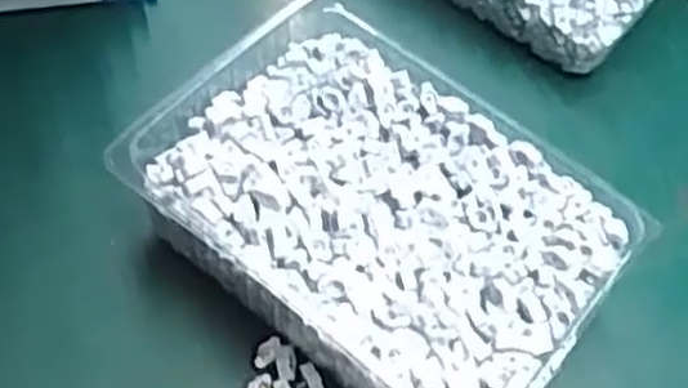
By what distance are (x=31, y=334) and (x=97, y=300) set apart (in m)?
0.029

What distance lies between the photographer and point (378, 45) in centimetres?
41.0

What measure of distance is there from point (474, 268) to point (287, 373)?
0.085 m

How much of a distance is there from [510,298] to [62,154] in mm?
212

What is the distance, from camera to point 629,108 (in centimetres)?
46.0

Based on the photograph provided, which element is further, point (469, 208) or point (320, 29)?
point (320, 29)

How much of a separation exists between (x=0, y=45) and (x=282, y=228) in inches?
7.59

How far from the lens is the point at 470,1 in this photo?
0.474m

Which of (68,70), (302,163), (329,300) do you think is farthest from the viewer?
(68,70)

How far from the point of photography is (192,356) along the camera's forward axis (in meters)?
0.377

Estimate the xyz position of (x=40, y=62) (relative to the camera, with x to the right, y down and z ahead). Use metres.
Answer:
(-0.148, -0.064, 0.446)

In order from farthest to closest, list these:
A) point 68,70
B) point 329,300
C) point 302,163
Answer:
point 68,70, point 302,163, point 329,300

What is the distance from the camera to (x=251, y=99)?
38.8 centimetres

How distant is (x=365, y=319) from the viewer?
13.44 inches

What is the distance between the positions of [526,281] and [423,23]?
0.618 ft

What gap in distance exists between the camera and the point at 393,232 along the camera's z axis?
14.49 inches

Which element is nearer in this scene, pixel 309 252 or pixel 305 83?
pixel 309 252

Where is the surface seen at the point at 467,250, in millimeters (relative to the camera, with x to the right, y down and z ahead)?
(49, 22, 365)

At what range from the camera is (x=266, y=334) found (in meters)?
0.375

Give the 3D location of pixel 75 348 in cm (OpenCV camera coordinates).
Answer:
(-11.1, 6.4, 38.3)

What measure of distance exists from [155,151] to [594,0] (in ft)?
0.738

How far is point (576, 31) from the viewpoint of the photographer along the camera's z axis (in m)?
0.444

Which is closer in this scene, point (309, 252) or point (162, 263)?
point (309, 252)
